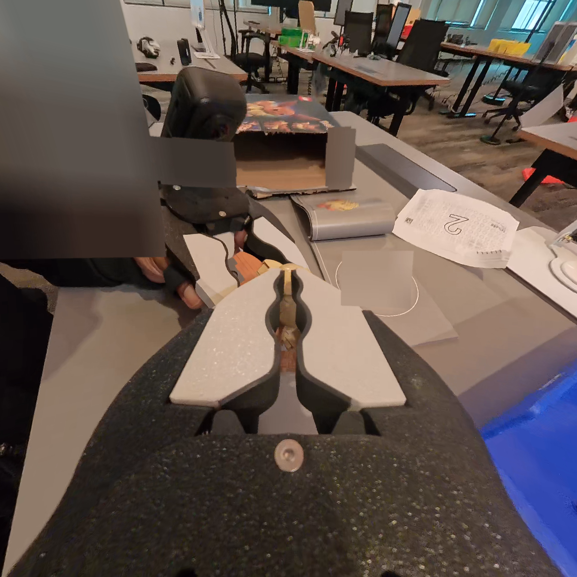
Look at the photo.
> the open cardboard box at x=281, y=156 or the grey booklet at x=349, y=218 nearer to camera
grey booklet
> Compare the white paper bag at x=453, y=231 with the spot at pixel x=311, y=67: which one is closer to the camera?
white paper bag at x=453, y=231
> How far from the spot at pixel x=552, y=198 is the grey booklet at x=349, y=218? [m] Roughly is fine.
3.2
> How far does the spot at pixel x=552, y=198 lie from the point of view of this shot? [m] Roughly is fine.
2.3
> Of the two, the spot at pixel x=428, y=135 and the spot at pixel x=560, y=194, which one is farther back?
spot at pixel x=428, y=135
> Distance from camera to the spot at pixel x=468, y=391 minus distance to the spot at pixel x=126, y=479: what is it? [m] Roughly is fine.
0.2
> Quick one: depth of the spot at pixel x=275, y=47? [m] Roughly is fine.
3.7
